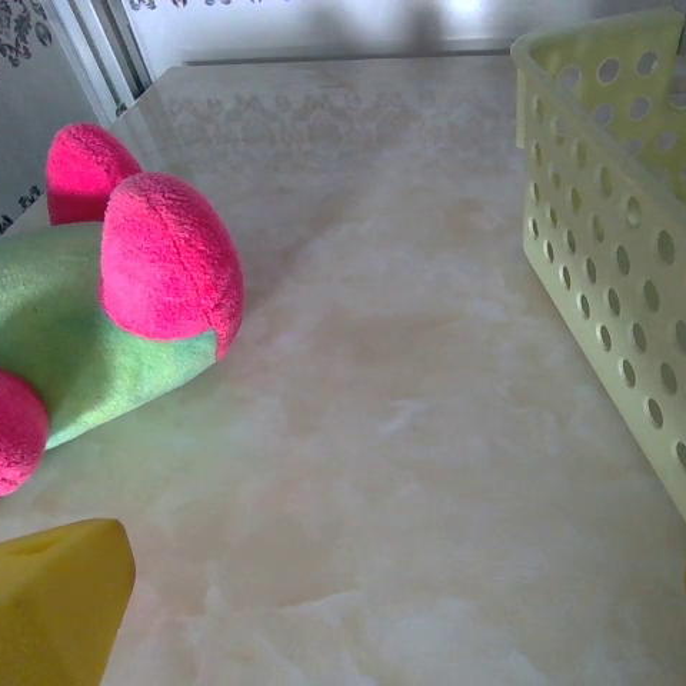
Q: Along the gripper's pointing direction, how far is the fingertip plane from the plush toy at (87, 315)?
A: 0.073 meters
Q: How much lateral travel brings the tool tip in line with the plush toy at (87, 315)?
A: left 0.089 meters
